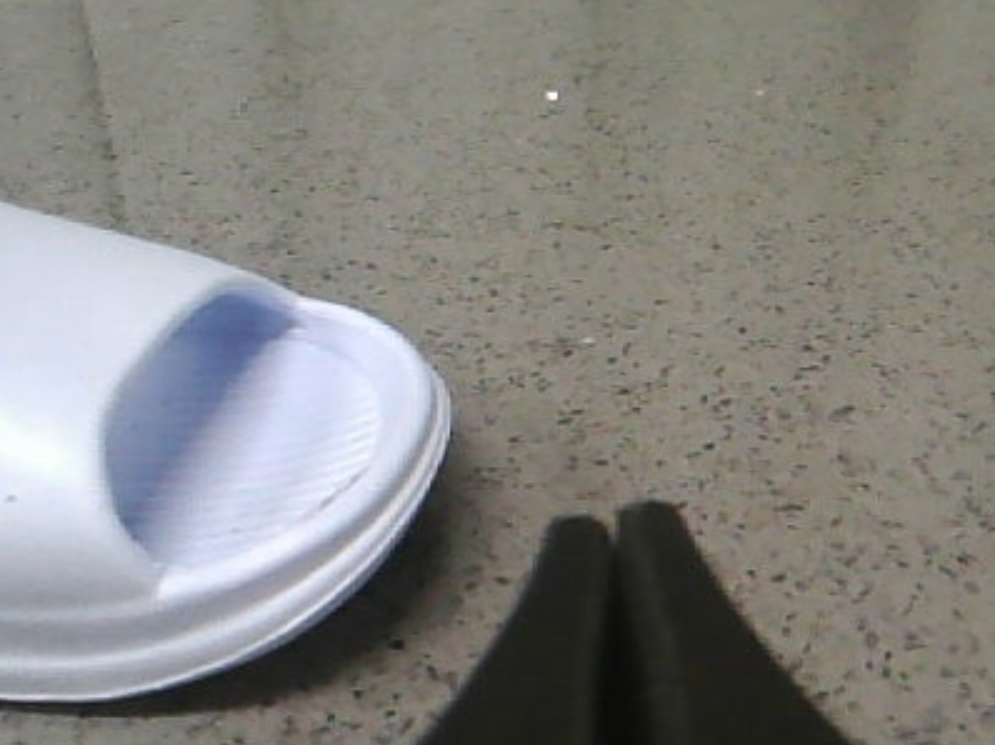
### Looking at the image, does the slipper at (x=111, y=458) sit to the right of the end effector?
no

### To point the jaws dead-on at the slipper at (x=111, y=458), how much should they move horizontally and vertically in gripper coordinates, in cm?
left 8.0 centimeters / down 2.6 centimeters

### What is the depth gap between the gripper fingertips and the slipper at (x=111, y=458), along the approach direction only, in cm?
~7.5 centimeters

